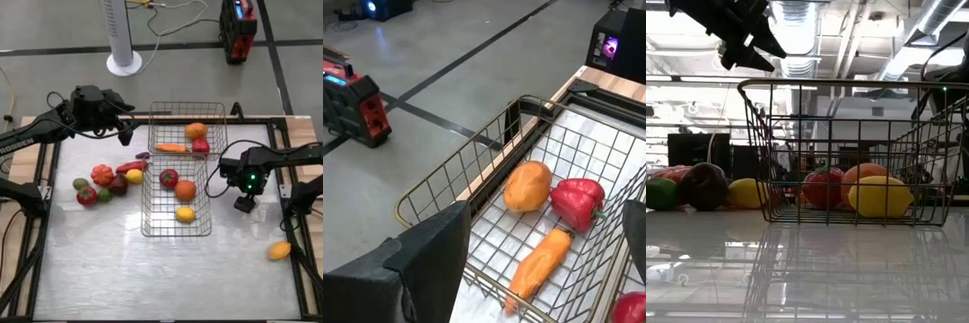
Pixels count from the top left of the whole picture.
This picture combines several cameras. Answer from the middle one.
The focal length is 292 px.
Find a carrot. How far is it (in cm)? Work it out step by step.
Position in the image: (536, 261)
Opposite edges: (504, 305), (567, 231)
Apparent size = sqrt((567 - 504)^2 + (305 - 231)^2) = 97 px
Physical size: about 12.1 cm
Depth = focal length * physical size / apparent size = 292 * 12.1 / 97 = 36.4 cm
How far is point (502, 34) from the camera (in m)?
2.86
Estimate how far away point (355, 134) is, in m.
1.66
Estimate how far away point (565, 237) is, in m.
0.38
